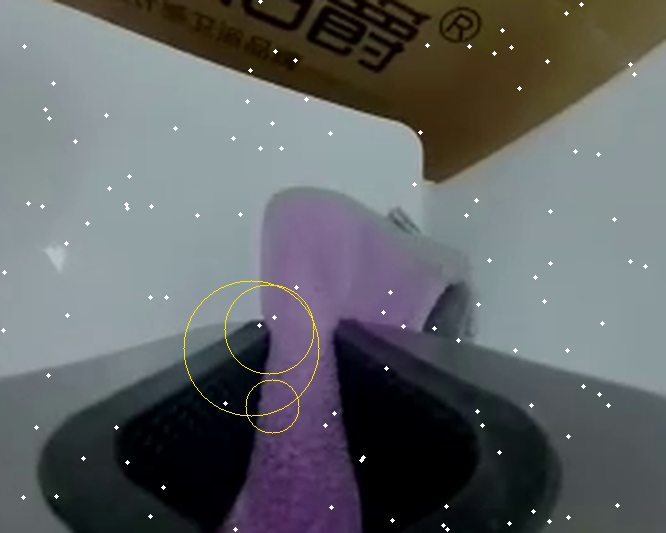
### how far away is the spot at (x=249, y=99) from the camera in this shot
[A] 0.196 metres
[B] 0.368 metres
[A] 0.196 metres

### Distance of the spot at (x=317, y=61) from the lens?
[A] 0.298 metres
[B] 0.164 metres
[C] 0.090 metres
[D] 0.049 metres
[A] 0.298 metres

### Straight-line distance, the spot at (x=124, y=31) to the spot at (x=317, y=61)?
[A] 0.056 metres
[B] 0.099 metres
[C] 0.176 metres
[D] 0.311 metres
[C] 0.176 metres

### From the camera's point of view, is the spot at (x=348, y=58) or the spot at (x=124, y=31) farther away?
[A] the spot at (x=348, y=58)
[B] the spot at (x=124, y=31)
[A] the spot at (x=348, y=58)

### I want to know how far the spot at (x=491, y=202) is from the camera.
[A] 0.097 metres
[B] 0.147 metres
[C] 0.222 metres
[C] 0.222 metres

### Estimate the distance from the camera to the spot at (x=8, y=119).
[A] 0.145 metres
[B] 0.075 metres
[A] 0.145 metres

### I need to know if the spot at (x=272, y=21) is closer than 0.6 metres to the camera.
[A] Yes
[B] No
[A] Yes

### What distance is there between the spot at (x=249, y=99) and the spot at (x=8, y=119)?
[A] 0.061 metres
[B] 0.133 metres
[B] 0.133 metres

